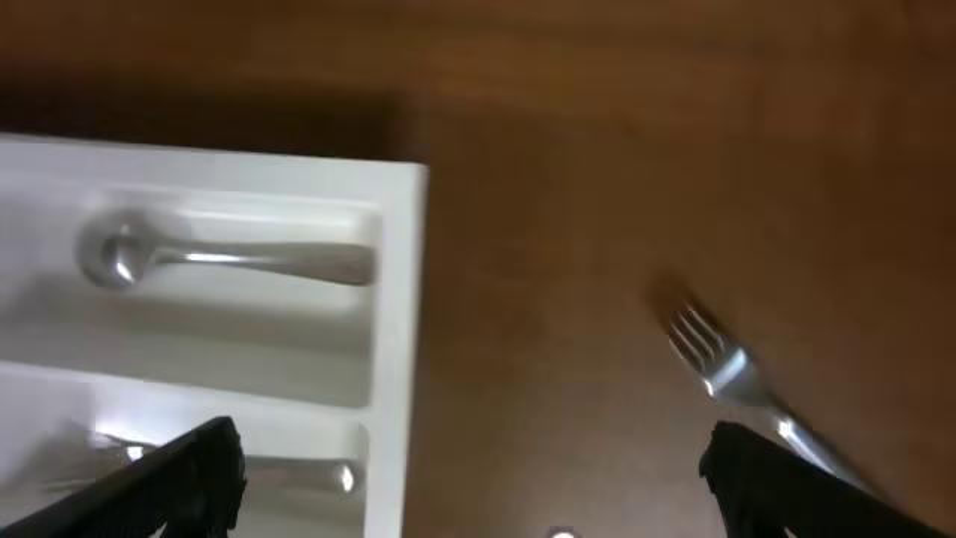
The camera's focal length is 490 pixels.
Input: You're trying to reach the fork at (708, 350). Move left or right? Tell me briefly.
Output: Right, I think.
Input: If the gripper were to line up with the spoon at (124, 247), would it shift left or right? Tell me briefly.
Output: For the spoon at (124, 247), it's left.
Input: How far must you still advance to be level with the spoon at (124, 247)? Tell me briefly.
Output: 19cm or so.
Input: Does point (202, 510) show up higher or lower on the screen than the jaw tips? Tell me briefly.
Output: Point (202, 510) is lower in the image.
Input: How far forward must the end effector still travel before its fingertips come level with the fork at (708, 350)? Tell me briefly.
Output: 14cm forward.
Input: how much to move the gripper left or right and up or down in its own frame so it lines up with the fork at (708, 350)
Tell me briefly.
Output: You'd move 12cm right and 7cm down.
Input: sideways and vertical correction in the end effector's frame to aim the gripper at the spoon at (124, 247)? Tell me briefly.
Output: Go 21cm left and 4cm down.
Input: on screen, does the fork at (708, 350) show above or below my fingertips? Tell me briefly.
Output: The fork at (708, 350) appears above the fingertips in the frame.
